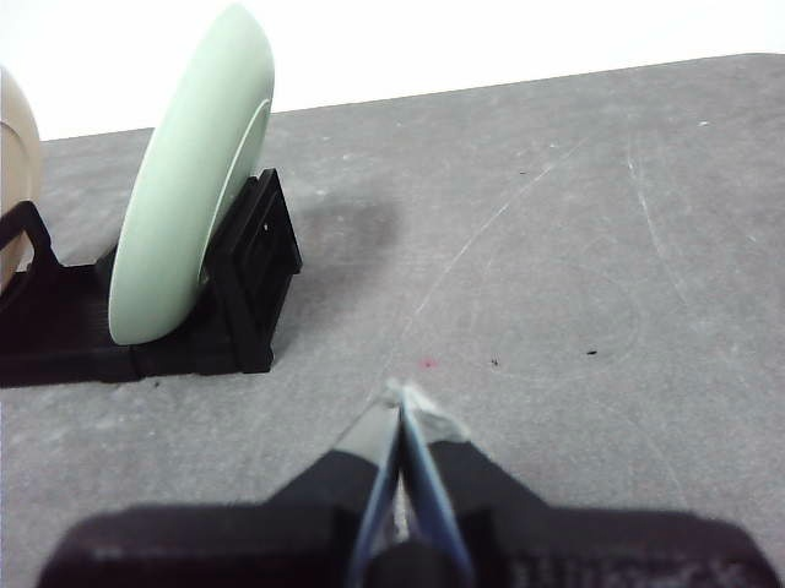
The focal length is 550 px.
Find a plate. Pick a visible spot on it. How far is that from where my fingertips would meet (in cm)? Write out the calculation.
Where the fingertips would meet: at (401, 398), depth ~ 13.4 cm
Plate: at (202, 152), depth ~ 23.6 cm
Ahead = object depth - fingertip depth = 23.6 - 13.4 = 10.2 cm
Right of the fingertips ~ -8.5 cm
Down from the fingertips ~ -8.5 cm
Straight-line distance = sqrt(ahead**2 + right**2 + down**2) = sqrt(10.2**2 + (-8.5)**2 + (-8.5)**2) = 15.8 cm
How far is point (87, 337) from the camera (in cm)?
36.4
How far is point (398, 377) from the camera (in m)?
0.304
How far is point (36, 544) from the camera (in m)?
0.244
